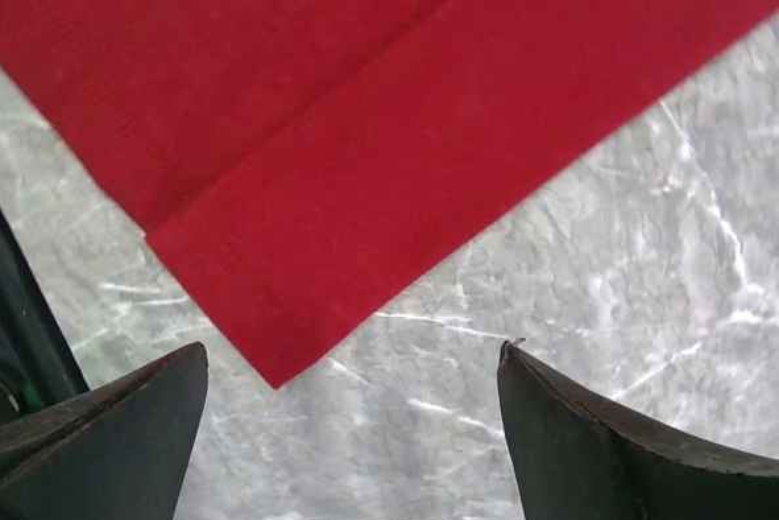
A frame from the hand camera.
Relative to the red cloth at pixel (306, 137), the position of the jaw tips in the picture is lower.
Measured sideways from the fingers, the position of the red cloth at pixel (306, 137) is 2.0 cm to the left.
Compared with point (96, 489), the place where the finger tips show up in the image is higher.
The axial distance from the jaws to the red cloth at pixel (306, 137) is 9.7 cm.
